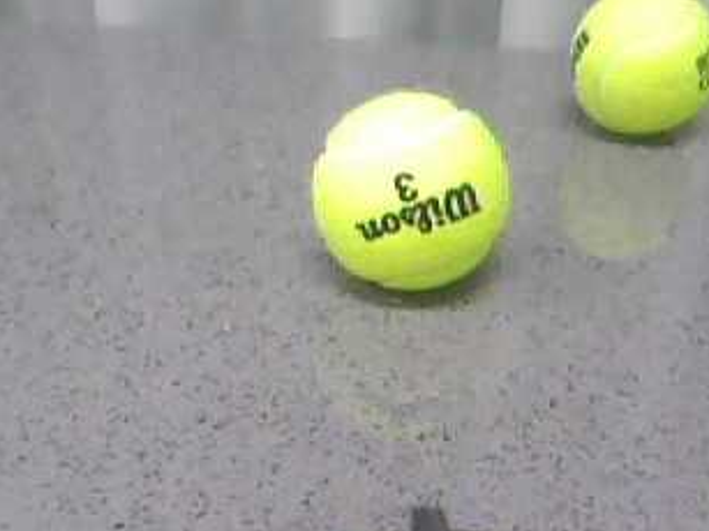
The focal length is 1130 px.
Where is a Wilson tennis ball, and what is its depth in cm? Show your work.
Pixel: (409, 171)
Edges: (324, 148), (498, 235)
Size in the image = sqrt((498 - 324)**2 + (235 - 148)**2) = 195 px
Physical size ~ 6.4 cm
Depth = focal length * physical size / size in the image = 1130 * 6.4 / 195 = 37.1 cm
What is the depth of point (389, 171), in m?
0.358
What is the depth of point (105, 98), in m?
0.544
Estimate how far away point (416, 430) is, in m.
0.329
